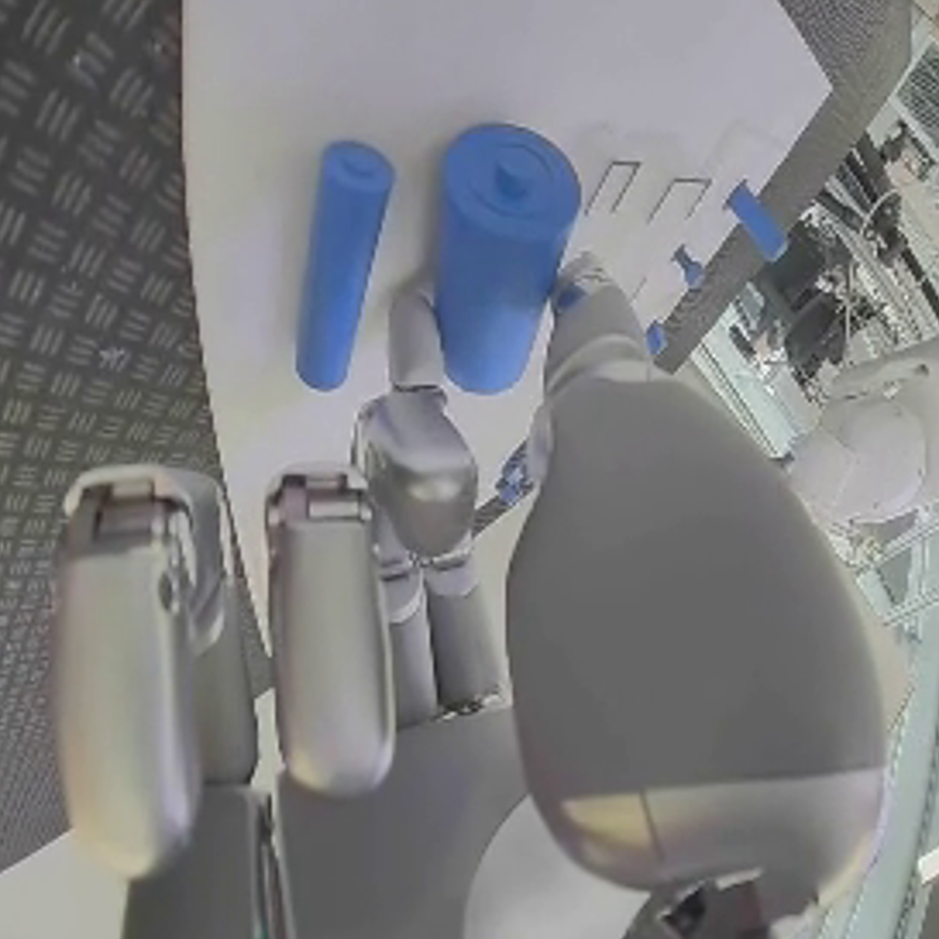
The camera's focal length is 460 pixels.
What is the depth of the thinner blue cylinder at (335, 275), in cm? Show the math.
Actual size ~ 4.6 cm
Edge pixels: (314, 385), (362, 145)
Apparent size = sqrt((362 - 314)**2 + (385 - 145)**2) = 245 px
Distance = focal length * actual size / apparent size = 460 * 4.6 / 245 = 8.6 cm
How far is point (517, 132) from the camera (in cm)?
10.4
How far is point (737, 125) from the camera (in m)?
0.194
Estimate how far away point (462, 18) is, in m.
0.079
